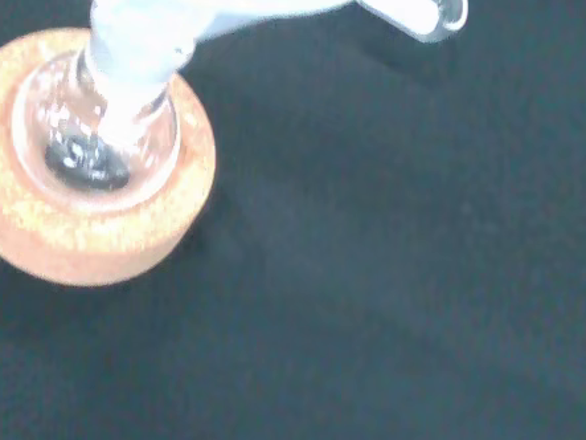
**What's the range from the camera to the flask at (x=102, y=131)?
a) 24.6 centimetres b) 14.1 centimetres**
a)

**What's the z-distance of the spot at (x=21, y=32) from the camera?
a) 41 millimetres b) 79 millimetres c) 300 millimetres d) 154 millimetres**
c)

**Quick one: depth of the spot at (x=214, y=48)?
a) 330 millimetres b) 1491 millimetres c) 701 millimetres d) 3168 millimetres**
a)

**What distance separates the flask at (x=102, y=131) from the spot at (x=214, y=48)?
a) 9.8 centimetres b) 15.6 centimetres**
a)

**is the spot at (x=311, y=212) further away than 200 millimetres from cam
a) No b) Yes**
b)

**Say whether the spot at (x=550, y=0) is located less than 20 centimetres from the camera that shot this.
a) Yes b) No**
b)

